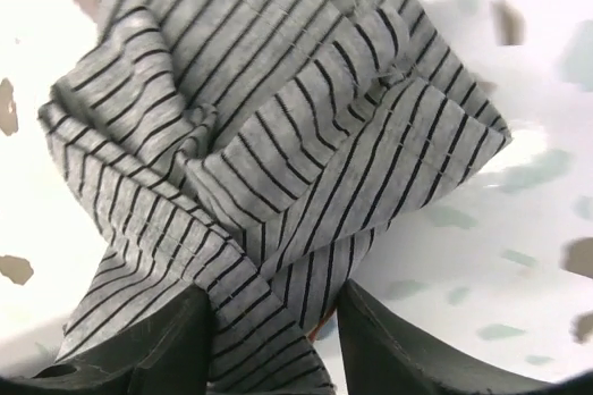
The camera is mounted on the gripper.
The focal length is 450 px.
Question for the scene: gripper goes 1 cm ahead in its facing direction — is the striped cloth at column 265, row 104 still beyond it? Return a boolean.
true
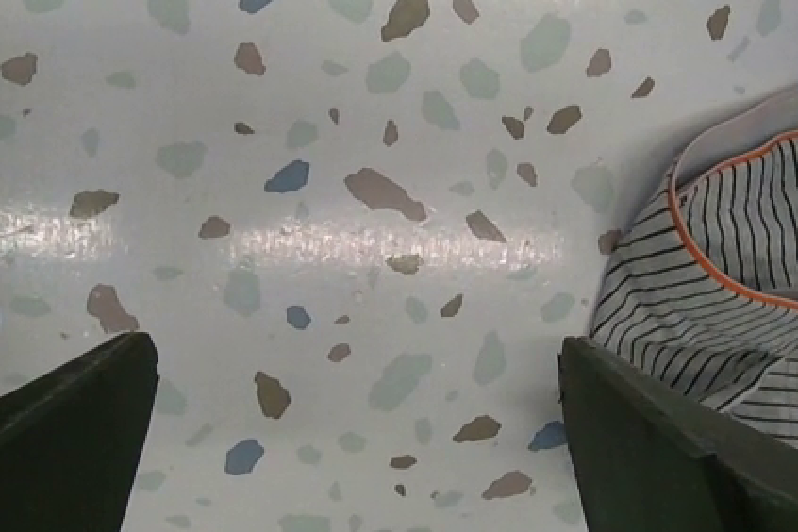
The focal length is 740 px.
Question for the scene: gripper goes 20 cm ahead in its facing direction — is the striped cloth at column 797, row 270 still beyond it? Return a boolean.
false
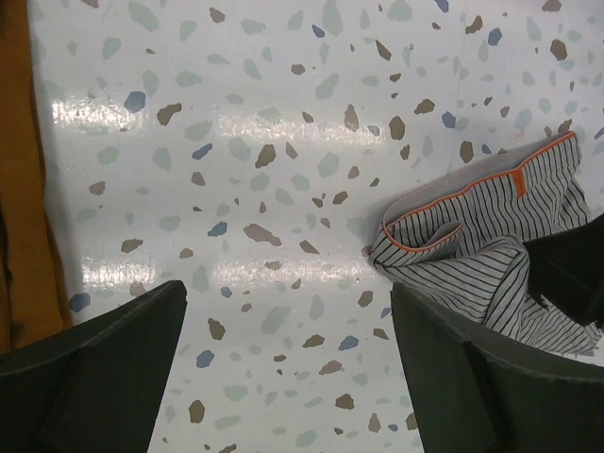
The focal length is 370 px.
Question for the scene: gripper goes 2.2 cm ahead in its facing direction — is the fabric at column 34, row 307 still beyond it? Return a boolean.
true
